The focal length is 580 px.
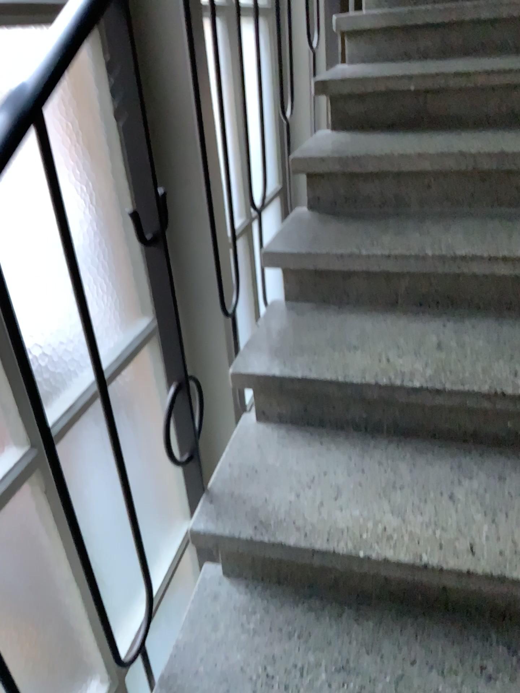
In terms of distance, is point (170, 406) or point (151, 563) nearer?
point (170, 406)

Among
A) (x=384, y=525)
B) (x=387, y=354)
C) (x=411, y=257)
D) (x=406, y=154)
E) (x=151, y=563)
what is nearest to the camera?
(x=384, y=525)

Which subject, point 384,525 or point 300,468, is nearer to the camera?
point 384,525

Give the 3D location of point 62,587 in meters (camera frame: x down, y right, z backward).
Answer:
(0.59, -0.47, -1.39)

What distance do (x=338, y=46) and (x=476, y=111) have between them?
23.7 inches

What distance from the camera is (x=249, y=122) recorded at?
2832 mm

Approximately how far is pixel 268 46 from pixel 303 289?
1.86 metres

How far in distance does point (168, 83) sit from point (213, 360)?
2.80 ft

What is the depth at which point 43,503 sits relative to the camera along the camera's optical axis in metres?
1.31

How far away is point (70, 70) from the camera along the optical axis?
153 centimetres

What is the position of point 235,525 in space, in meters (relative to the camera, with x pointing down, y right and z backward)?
(0.36, -0.04, -1.11)

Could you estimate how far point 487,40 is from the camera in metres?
1.92

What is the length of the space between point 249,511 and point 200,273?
0.91m

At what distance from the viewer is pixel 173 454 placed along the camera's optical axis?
123cm

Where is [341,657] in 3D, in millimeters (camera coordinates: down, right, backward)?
(564, 146, -1029)

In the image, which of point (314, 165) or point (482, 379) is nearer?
point (482, 379)

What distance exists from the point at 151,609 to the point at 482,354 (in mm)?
1305

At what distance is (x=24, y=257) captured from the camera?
1.24 meters

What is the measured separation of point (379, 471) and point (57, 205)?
2.67ft

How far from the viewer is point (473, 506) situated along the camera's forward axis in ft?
3.58

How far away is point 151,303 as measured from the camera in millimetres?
1118

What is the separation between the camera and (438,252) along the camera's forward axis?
1417 millimetres

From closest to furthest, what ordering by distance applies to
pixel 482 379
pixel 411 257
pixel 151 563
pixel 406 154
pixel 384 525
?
pixel 384 525 → pixel 482 379 → pixel 411 257 → pixel 406 154 → pixel 151 563
